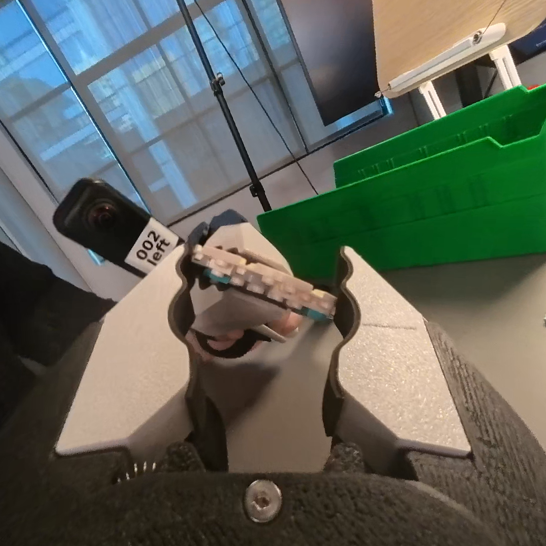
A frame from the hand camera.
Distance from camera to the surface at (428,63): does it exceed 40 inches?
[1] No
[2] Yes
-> 1
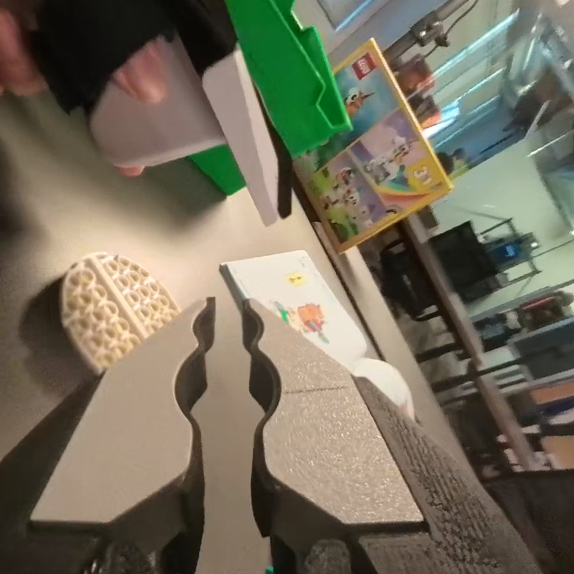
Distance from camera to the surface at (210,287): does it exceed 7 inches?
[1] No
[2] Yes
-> 2
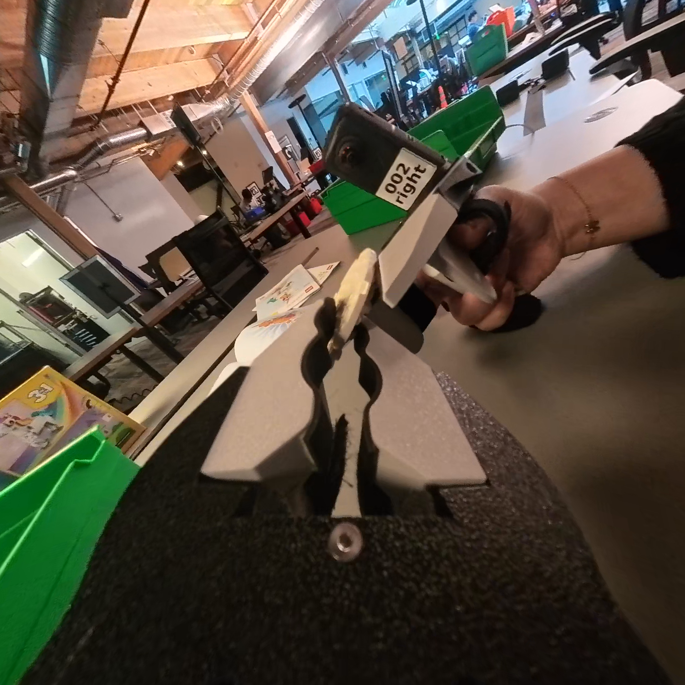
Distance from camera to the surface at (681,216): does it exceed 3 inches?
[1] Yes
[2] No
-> 1
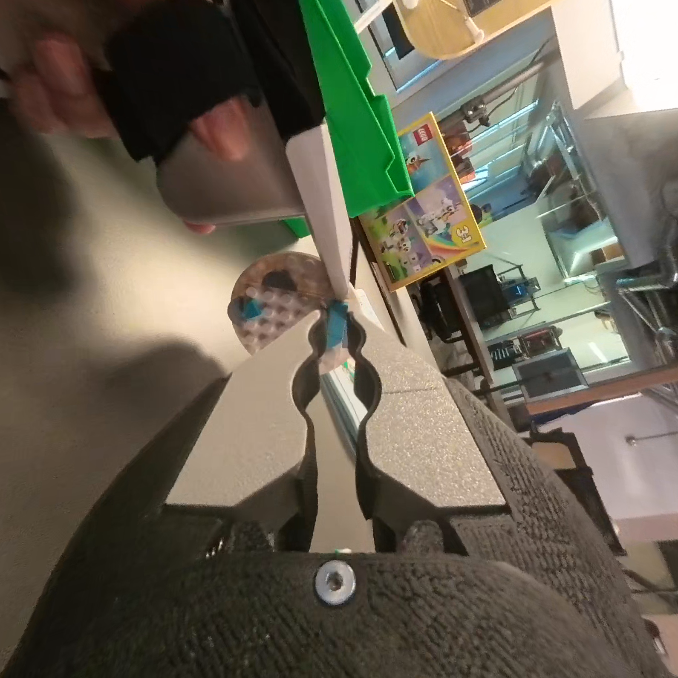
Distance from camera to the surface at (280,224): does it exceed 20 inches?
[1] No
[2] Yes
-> 1
